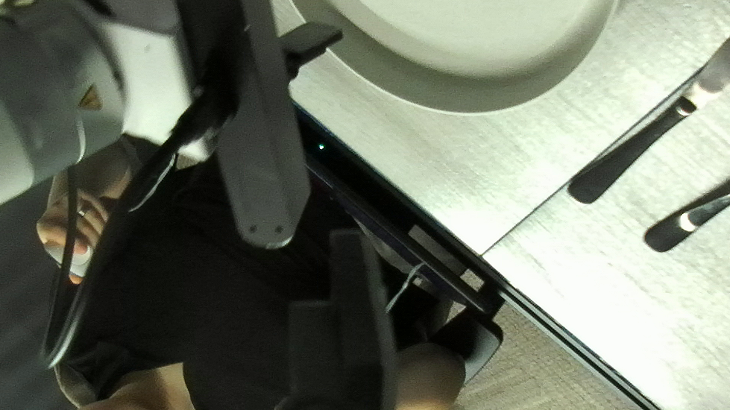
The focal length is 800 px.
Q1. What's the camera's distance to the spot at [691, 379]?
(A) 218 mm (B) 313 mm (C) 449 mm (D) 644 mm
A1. (D)

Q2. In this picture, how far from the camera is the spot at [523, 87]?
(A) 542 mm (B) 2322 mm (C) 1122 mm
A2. (A)

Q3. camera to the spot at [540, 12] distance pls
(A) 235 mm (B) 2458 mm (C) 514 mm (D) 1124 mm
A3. (C)

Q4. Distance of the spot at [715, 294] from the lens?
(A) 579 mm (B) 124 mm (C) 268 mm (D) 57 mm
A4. (A)

